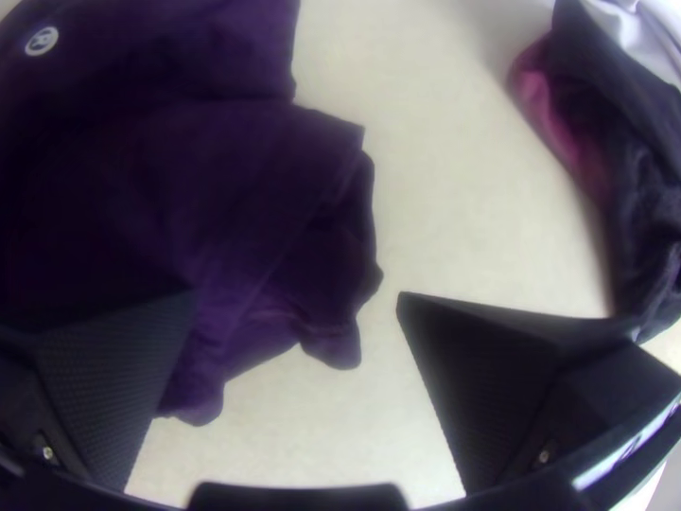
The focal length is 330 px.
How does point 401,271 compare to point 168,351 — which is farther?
point 401,271

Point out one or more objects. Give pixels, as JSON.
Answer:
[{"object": "purple-looking shirt", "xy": [130, 188]}]

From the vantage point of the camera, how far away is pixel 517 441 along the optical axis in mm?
53

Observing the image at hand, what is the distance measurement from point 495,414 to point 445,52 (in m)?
0.210

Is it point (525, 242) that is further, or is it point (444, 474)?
point (525, 242)

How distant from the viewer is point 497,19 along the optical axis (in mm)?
200

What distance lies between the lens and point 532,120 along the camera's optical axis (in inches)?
6.61

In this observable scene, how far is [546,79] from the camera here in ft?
0.506

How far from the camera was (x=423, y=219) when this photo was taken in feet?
0.486

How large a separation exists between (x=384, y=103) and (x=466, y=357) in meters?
0.139

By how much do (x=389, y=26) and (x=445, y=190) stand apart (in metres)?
0.128

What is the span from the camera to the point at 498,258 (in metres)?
0.147

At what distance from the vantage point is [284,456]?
0.117 meters

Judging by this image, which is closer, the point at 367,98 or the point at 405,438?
the point at 405,438

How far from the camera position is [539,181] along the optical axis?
0.161 metres

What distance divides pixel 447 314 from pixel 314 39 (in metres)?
0.181

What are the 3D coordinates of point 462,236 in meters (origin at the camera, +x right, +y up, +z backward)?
(0.058, 0.008, -0.148)

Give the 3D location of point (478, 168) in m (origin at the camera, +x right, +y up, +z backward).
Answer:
(0.074, 0.044, -0.158)
